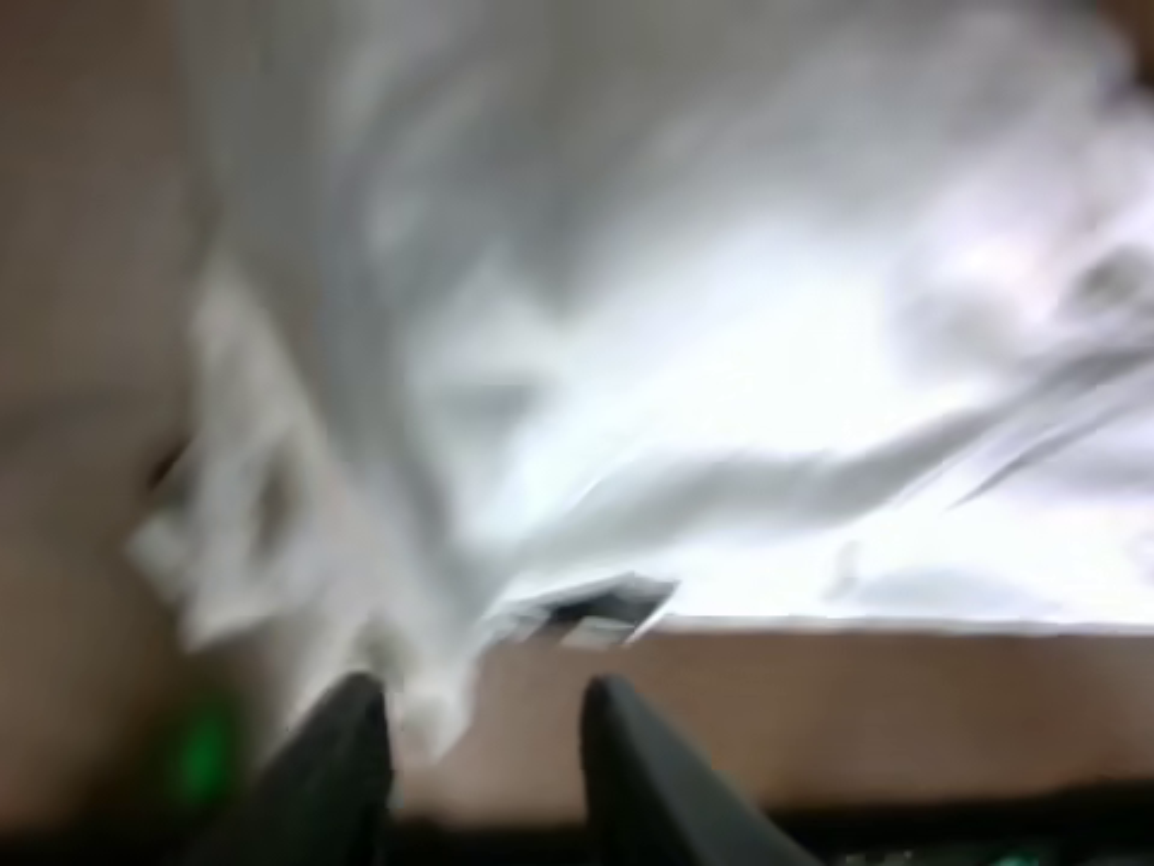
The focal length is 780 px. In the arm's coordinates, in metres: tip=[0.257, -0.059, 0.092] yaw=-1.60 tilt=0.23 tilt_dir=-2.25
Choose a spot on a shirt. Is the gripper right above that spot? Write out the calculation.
Shirt: at (676, 313)
Where the gripper would land: (404, 332)
Error right in the picture ≈ 0.066 m
Error up in the picture ≈ 0.001 m
Picture right, in the arm's axes = (cos(yaw), sin(yaw)) = (cos(-1.60), sin(-1.60)) = (-0.029, -1.000)
Picture up, in the arm's axes = (-sin(yaw), cos(yaw)) = (1.000, -0.029)
Move = error right × picture right + error up × picture up = 0.066 × (-0.029, -1.000) + 0.001 × (1.000, -0.029) = (-0.001, -0.066) m
Target = tip + move = (0.257, -0.059) + (-0.001, -0.066) = (0.256, -0.125) m
Distance to move = √((-0.001)² + (-0.066)²) = 0.066 m
Lined up (within 0.02 m)? 0.066 ≥ 0.02, so no
